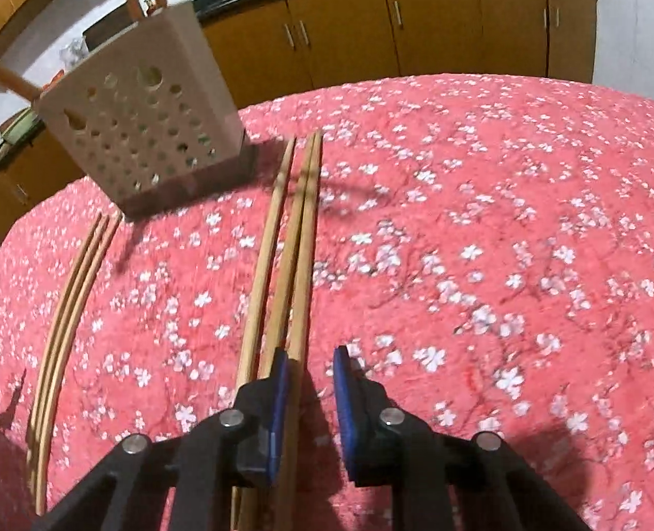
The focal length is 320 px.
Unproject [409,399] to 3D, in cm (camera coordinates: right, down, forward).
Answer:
(3.3, 5.2, 11.4)

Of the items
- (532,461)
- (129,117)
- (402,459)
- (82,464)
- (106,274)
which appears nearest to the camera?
(402,459)

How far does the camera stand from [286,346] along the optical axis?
140 millimetres

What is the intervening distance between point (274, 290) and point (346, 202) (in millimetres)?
71

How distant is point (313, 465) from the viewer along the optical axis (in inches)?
4.15

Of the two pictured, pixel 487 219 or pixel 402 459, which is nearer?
pixel 402 459

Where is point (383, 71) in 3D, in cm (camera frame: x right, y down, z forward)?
(24.6, -82.3, 115.5)

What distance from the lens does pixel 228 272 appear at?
0.576 feet

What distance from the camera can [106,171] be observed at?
19.7 cm

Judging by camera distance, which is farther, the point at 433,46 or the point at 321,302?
the point at 433,46

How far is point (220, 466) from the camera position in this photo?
2.30 inches

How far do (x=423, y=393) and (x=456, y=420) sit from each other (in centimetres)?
1.8

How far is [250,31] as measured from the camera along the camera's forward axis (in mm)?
965

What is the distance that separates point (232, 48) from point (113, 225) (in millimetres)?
1146

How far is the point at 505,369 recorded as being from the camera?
111 mm

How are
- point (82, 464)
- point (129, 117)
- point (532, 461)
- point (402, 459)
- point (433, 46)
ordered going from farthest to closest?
1. point (433, 46)
2. point (129, 117)
3. point (82, 464)
4. point (532, 461)
5. point (402, 459)

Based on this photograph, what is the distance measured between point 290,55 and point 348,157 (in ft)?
3.81

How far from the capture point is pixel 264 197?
211 millimetres

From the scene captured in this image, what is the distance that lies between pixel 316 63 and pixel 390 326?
1297 mm

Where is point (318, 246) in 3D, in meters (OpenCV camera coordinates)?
(-0.004, -0.010, 0.172)

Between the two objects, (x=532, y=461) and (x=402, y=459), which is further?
(x=532, y=461)

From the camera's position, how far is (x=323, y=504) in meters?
0.10

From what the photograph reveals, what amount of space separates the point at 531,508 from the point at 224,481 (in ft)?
0.23
